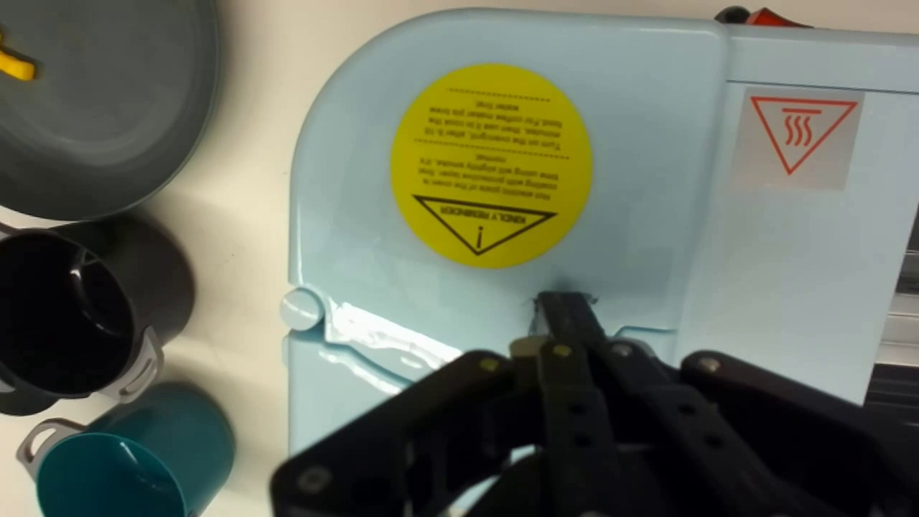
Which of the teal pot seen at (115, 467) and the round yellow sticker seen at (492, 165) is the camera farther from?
teal pot
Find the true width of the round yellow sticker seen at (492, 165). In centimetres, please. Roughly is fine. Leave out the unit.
7
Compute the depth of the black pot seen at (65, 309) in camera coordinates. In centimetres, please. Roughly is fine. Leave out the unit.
41
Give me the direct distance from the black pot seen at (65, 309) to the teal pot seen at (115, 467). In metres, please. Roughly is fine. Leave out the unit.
0.14
